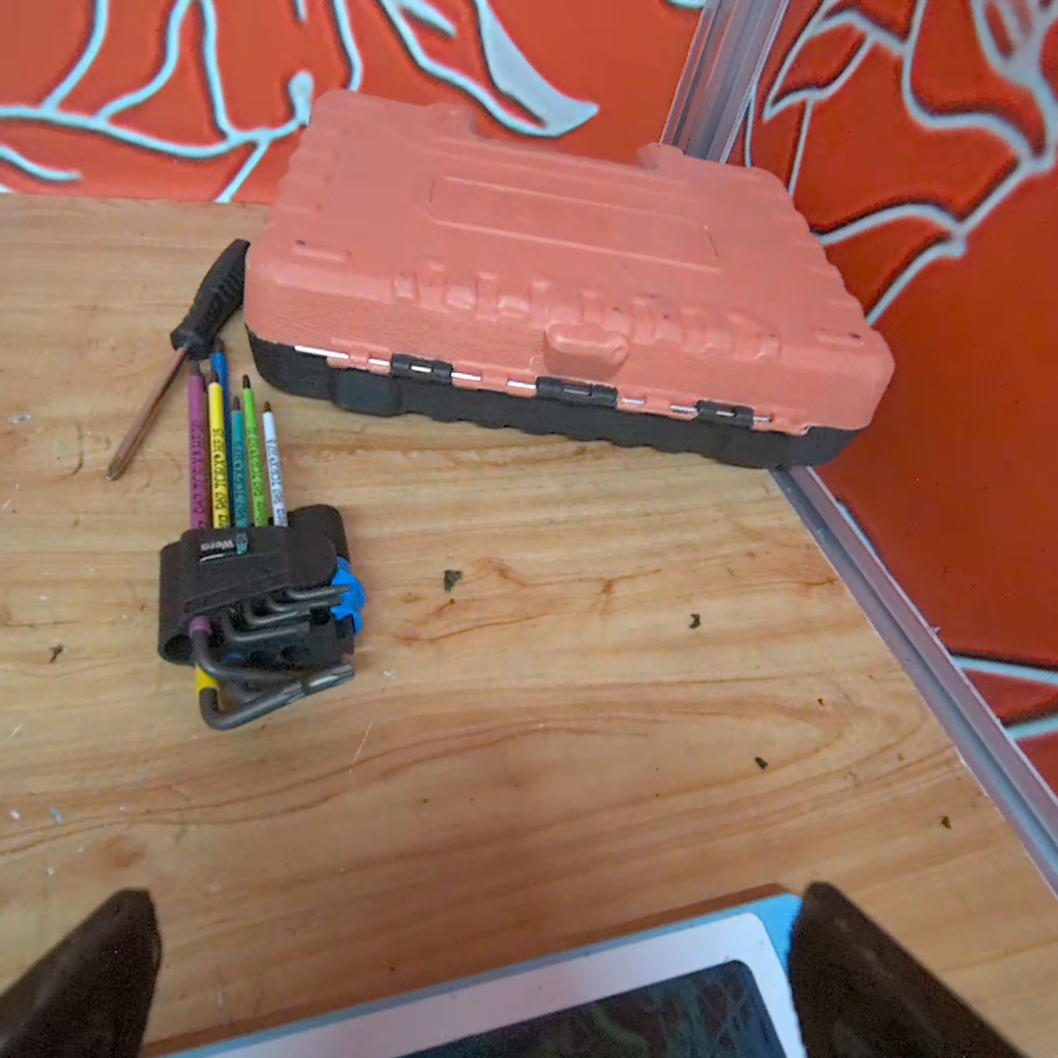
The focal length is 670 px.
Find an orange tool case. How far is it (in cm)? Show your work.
Pixel: (498, 283)
Edge pixels: (258, 238), (866, 323)
Apparent size = sqrt((866 - 258)**2 + (323 - 238)**2) = 614 px
Real size ~ 25.2 cm
Depth = focal length * real size / apparent size = 670 * 25.2 / 614 = 27.5 cm
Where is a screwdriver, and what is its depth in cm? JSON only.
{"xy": [220, 295], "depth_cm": 29.8}
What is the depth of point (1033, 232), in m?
0.276
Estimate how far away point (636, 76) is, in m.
0.441
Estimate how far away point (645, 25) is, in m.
0.423
